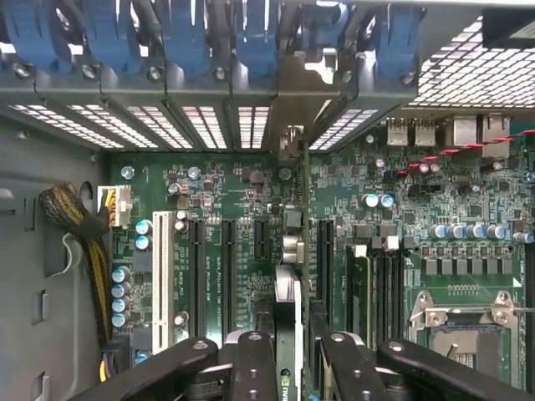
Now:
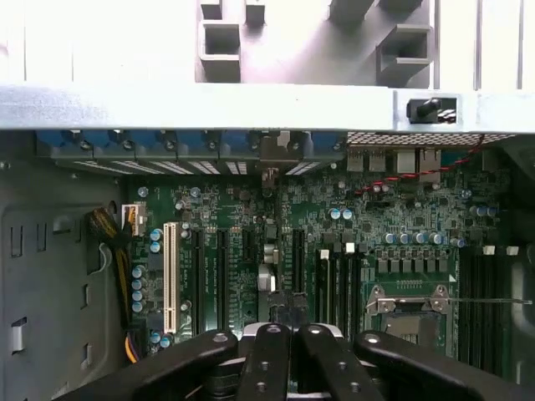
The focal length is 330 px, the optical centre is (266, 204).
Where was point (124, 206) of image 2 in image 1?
[100, 188]
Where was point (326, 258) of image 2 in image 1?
[363, 256]
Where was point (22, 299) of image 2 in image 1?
out of view
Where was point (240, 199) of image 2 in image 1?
[251, 181]
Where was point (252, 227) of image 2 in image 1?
[267, 217]
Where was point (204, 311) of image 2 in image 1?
[205, 325]
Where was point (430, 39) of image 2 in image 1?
out of view
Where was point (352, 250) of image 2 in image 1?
[395, 245]
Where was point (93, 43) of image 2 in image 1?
out of view
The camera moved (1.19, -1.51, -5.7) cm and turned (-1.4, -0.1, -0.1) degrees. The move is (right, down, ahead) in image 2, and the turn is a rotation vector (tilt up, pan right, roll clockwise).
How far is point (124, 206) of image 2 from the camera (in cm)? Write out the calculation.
In image 1: (100, 188)
Lens distortion: small
Corrected for the turn = (100, 188) rotated by (1.4, 0.1, 0.1) degrees = (101, 180)
Disparity in y = 180 - 206 = -26 px
Pixels from centre = 180 - 204 = -24 px
Depth = (focal length × move down - pixels from centre × move ahead) / disparity = (330 × (-1.51) - (-24) × (-5.7)) / (-26) = (-498.3 - 136.8) / (-26) = -635.1 / (-26) = 24.4 cm
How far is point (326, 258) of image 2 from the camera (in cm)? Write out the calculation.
In image 1: (363, 256)
Lens distortion: small
Corrected for the turn = (363, 256) rotated by (1.4, 0.1, 0.1) degrees = (363, 248)
Disparity in x = 363 - 326 = 37 px
Pixels from centre = 363 - 266 = 97 px
Depth = (focal length × move right - pixels from centre × move ahead) / disparity = (330 × 1.19 - 97 × (-5.7)) / 37 = (392.7 - (-552.9)) / 37 = 945.6 / 37 = 25.6 cm
